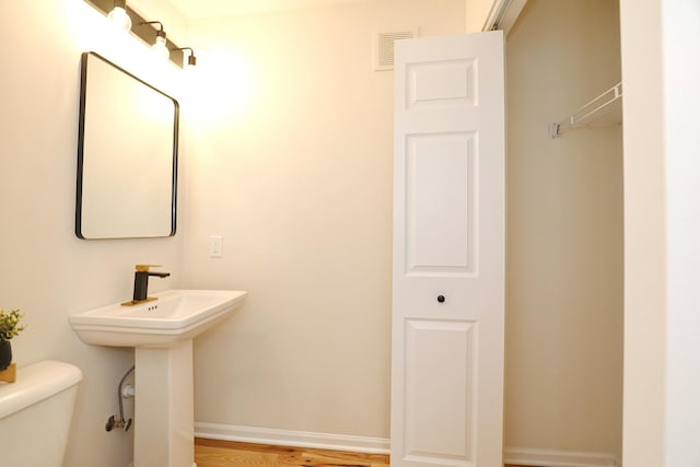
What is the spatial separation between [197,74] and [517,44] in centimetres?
196

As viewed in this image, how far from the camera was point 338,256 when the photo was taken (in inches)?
78.5

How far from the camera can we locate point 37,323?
1.25 metres

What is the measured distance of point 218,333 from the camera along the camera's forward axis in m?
2.09

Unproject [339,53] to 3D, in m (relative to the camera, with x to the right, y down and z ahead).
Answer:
(-0.06, -1.09, 1.99)

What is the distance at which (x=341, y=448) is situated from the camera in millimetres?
1949

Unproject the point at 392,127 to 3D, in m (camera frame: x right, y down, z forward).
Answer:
(0.25, -0.63, 1.95)

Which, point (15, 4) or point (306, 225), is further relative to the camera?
point (306, 225)

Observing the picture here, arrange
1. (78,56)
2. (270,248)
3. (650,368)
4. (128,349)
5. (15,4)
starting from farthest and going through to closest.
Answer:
(270,248), (128,349), (78,56), (15,4), (650,368)

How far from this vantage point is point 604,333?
181 cm

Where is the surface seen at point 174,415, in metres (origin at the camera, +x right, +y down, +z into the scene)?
(-0.81, 0.84, 1.53)

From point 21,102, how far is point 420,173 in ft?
5.19

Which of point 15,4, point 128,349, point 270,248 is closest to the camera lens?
point 15,4

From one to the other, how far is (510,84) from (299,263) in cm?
161

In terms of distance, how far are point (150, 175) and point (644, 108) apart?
2017mm

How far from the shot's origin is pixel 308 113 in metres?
2.02

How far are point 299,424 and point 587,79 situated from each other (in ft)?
8.50

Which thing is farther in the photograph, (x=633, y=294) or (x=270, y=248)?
(x=270, y=248)

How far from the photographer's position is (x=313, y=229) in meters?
2.01

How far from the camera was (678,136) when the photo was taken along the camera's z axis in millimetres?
537

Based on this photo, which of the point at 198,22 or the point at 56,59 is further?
the point at 198,22

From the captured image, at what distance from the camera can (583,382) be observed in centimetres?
182

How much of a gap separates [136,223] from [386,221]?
4.40 ft
